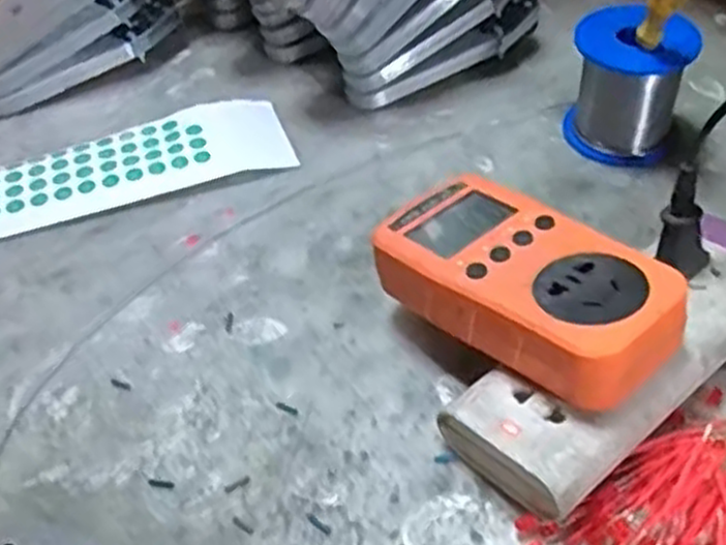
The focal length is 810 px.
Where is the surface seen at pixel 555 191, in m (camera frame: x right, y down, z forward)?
(0.107, -0.045, 0.445)

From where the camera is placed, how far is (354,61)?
487 mm

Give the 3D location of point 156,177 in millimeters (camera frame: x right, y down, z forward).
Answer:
(-117, -54, 463)

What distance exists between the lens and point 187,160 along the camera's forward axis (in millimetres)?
468

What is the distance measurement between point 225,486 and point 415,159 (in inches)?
8.92

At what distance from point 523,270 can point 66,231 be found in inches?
10.02

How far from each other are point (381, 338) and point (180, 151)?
18.1 centimetres

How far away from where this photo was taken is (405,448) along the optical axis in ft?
1.104

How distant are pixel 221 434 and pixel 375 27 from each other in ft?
0.847

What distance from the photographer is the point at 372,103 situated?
1.663 ft

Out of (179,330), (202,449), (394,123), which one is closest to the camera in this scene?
(202,449)

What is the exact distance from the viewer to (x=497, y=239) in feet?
1.097

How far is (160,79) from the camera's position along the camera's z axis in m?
0.547

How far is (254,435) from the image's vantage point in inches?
13.61

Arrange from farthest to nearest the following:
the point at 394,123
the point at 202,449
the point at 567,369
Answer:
the point at 394,123 > the point at 202,449 > the point at 567,369

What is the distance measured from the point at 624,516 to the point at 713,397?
0.076 meters

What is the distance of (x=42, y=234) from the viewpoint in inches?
17.37

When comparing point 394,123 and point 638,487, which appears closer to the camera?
point 638,487

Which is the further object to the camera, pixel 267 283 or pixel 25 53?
pixel 25 53

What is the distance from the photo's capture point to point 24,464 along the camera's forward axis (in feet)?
1.118

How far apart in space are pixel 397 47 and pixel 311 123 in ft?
0.232

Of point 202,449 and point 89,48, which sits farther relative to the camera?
point 89,48

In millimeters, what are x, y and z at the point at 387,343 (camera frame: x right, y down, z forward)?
(11, 33, 376)
